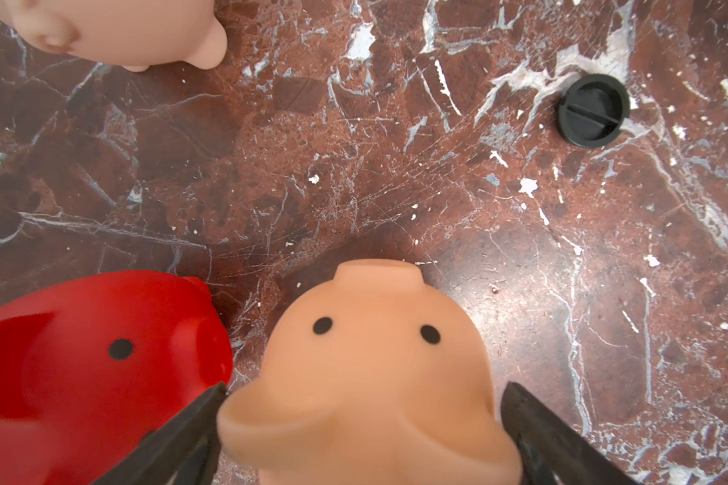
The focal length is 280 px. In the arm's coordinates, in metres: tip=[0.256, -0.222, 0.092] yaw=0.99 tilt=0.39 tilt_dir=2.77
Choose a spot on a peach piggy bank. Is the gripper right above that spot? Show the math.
Peach piggy bank: pixel (365, 408)
Where the gripper would land: (363, 399)
Offset right in the picture: about 0.002 m
Offset up in the picture: about 0.008 m (measured in the arm's xy plane; from this camera angle, the point appears below the landing spot)
Picture right, in the arm's axes = (cos(yaw), sin(yaw)) = (cos(0.99), sin(0.99)) = (0.549, 0.836)
Picture up, in the arm's axes = (-sin(yaw), cos(yaw)) = (-0.836, 0.549)
Move = offset right * picture right + offset up * picture up = 0.002 * (0.549, 0.836) + 0.008 * (-0.836, 0.549) = (-0.006, 0.006) m
Target = tip + move = (0.256, -0.222) + (-0.006, 0.006) = (0.250, -0.216) m
Distance to move = sqrt((-0.006)^2 + 0.006^2) = 0.008 m
Lined up (within 0.02 m)? 0.008 < 0.02, so yes
